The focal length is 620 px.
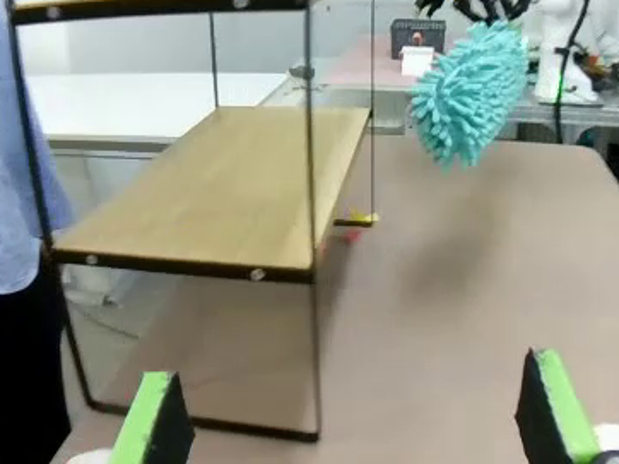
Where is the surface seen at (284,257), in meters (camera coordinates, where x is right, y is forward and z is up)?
(-0.017, 0.421, -0.018)

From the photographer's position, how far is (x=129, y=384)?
0.542 meters

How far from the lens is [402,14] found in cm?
342.8

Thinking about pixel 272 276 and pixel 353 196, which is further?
pixel 353 196

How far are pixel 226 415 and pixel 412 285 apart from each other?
27.9cm

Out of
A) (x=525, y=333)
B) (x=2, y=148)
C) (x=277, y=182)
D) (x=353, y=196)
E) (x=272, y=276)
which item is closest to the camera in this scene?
(x=272, y=276)

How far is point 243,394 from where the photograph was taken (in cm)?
53.5

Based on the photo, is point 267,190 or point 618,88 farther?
point 618,88

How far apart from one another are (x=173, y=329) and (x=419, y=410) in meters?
0.264

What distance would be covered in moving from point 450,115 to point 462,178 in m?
0.402

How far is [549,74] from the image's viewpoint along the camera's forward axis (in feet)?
6.314

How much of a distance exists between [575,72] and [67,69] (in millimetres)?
1722

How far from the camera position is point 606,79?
214.9cm

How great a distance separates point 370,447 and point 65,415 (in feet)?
2.149

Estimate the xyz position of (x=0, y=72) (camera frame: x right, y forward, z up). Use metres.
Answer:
(-0.378, 0.675, 0.190)

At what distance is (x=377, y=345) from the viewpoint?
59.6cm

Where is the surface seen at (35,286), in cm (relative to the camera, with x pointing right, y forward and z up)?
(-38.1, 80.6, -8.0)

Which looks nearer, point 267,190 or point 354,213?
point 267,190

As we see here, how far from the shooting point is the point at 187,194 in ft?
1.728

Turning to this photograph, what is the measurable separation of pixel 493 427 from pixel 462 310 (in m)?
0.174

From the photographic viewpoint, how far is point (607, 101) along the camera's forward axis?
1934mm

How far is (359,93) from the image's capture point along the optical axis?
2096mm

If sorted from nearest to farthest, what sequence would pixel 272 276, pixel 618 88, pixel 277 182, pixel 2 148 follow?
pixel 272 276 < pixel 277 182 < pixel 2 148 < pixel 618 88
